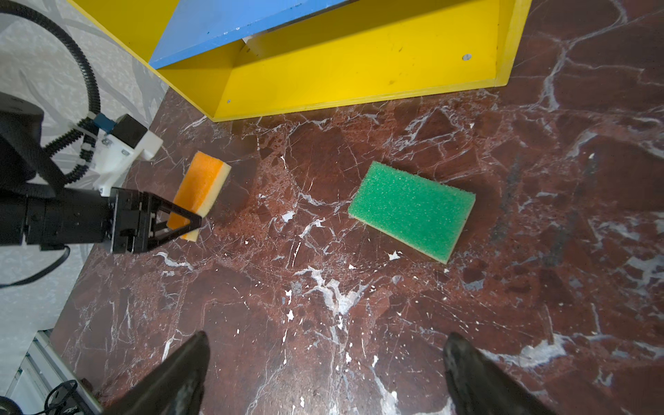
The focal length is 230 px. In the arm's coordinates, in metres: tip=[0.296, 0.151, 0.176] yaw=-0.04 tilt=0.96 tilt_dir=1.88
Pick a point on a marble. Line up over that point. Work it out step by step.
Marble: pixel (326, 310)
Where the gripper would land: (399, 329)
Error right in the picture ≈ -0.081 m
Error up in the picture ≈ 0.018 m
Picture right, in the arm's axes = (cos(yaw), sin(yaw)) = (cos(-0.04), sin(-0.04)) = (0.999, -0.040)
Picture up, in the arm's axes = (-sin(yaw), cos(yaw)) = (0.040, 0.999)
Move = error right * picture right + error up * picture up = -0.081 * (0.999, -0.040) + 0.018 * (0.040, 0.999) = (-0.080, 0.021) m
Target = tip + move = (0.296, 0.151) + (-0.080, 0.021) = (0.216, 0.172) m
Distance to move = sqrt((-0.080)^2 + 0.021^2) = 0.083 m
Lined up already (within 0.02 m)? 0.083 >= 0.02, so no
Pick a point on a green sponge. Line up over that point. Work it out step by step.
Green sponge: pixel (413, 208)
Where the gripper would land: (399, 329)
Error right in the picture ≈ 0.031 m
Error up in the picture ≈ 0.109 m
Picture right, in the arm's axes = (cos(yaw), sin(yaw)) = (cos(-0.04), sin(-0.04)) = (0.999, -0.040)
Picture up, in the arm's axes = (-sin(yaw), cos(yaw)) = (0.040, 0.999)
Move = error right * picture right + error up * picture up = 0.031 * (0.999, -0.040) + 0.109 * (0.040, 0.999) = (0.035, 0.108) m
Target = tip + move = (0.296, 0.151) + (0.035, 0.108) = (0.331, 0.259) m
Distance to move = sqrt(0.035^2 + 0.108^2) = 0.114 m
Lined up already (within 0.02 m)? 0.114 >= 0.02, so no
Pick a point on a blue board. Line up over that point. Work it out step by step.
Blue board: pixel (208, 23)
Where the gripper would land: (399, 329)
Error right in the picture ≈ -0.191 m
Error up in the picture ≈ 0.361 m
Picture right, in the arm's axes = (cos(yaw), sin(yaw)) = (cos(-0.04), sin(-0.04)) = (0.999, -0.040)
Picture up, in the arm's axes = (-sin(yaw), cos(yaw)) = (0.040, 0.999)
Move = error right * picture right + error up * picture up = -0.191 * (0.999, -0.040) + 0.361 * (0.040, 0.999) = (-0.176, 0.368) m
Target = tip + move = (0.296, 0.151) + (-0.176, 0.368) = (0.120, 0.519) m
Distance to move = sqrt((-0.176)^2 + 0.368^2) = 0.408 m
Lined up already (within 0.02 m)? 0.408 >= 0.02, so no
